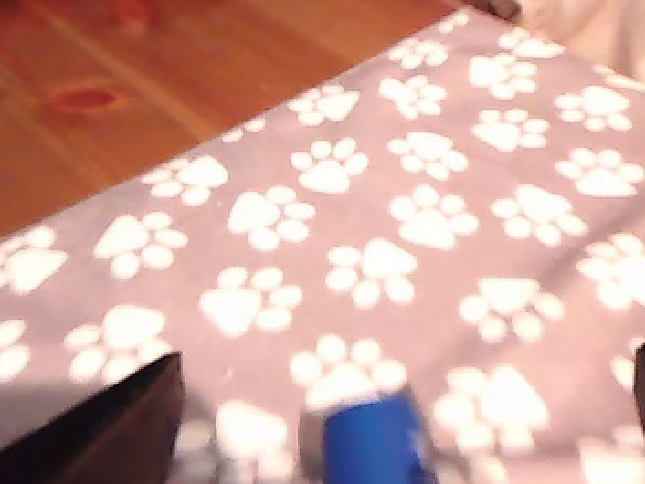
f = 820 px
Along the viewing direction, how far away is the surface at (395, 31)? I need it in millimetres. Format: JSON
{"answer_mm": 425}
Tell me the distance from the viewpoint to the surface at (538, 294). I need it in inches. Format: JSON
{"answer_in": 11.0}
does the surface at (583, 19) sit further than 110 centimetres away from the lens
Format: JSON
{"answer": false}
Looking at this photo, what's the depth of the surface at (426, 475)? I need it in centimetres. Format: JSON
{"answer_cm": 19.7}
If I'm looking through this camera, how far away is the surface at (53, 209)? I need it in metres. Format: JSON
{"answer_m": 0.320}
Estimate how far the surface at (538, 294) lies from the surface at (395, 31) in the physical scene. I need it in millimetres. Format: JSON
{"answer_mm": 197}
